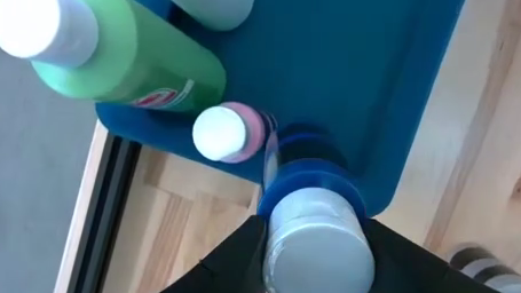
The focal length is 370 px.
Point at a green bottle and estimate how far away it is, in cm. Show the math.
Location: (108, 54)
Opposite edges: (72, 98), (137, 3)
Size in pixels = √((137 − 72)² + (98 − 3)²) = 115 px
Physical size ≈ 4.8 cm
Distance from the camera = focal length × physical size / size in pixels = 370 × 4.8 / 115 = 15.4 cm
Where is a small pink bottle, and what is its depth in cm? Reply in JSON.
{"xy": [233, 128], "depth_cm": 18.0}
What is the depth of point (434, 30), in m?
0.224
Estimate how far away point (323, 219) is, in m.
0.086
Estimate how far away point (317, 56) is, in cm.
27.0
